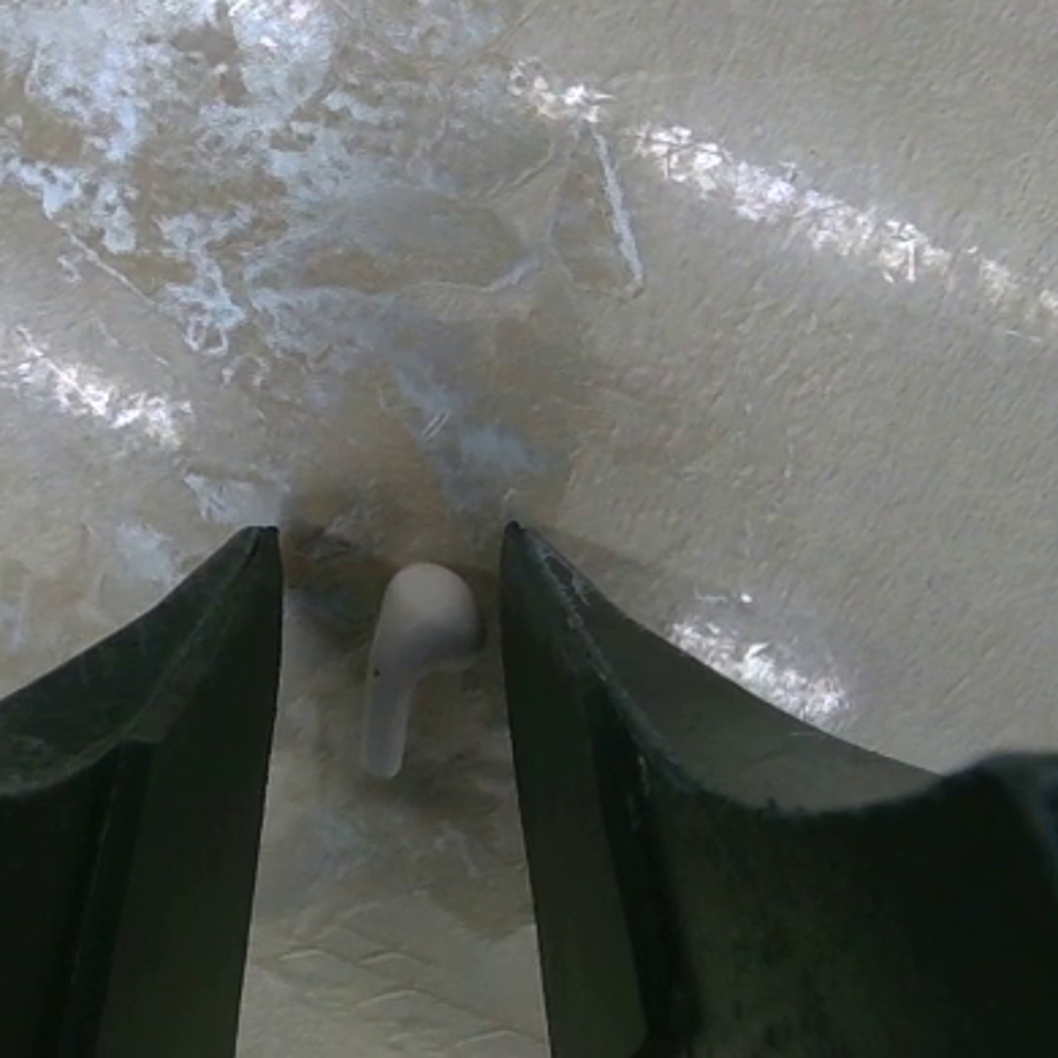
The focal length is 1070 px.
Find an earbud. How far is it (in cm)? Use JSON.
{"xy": [416, 636], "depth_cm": 14.8}
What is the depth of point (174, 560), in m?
0.158
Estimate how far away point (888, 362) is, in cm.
14.2
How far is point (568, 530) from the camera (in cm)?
15.1
